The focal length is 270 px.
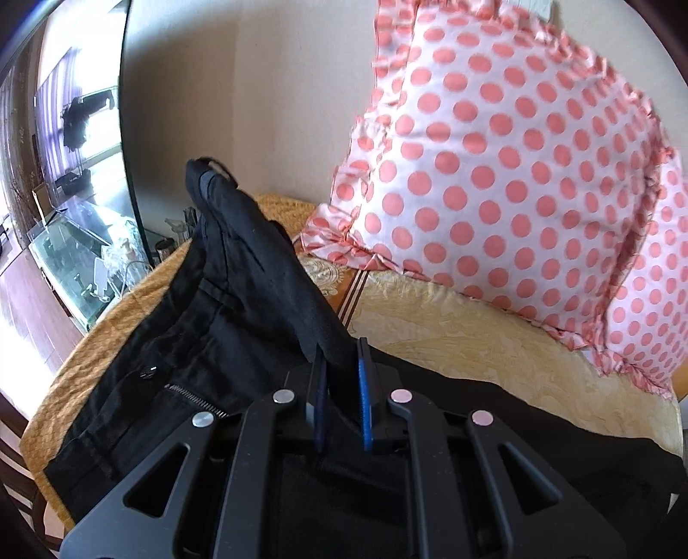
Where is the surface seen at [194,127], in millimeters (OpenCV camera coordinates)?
(-329, -340, 444)

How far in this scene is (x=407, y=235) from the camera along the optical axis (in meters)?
0.305

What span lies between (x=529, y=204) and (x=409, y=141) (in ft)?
0.520

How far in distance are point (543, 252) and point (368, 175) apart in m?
0.248

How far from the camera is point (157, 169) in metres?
0.542

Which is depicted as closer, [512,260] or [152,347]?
[152,347]

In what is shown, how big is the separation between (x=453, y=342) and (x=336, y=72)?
41.4cm

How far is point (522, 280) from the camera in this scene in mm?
274

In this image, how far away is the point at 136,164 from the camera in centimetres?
55.0

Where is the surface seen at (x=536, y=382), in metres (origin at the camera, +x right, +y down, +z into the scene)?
(0.228, 0.120, 0.234)

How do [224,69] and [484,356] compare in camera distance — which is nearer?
[484,356]

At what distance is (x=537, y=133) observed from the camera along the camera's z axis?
0.671 ft

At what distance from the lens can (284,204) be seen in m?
0.426

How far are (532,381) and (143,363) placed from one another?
40.8 centimetres

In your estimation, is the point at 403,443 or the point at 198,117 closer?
the point at 403,443

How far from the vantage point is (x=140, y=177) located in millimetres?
576

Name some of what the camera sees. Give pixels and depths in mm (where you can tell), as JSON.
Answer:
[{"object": "glass table", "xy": [73, 258]}, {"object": "yellow bedspread", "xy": [473, 344], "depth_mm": 267}]

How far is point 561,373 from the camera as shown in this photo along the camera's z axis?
243mm
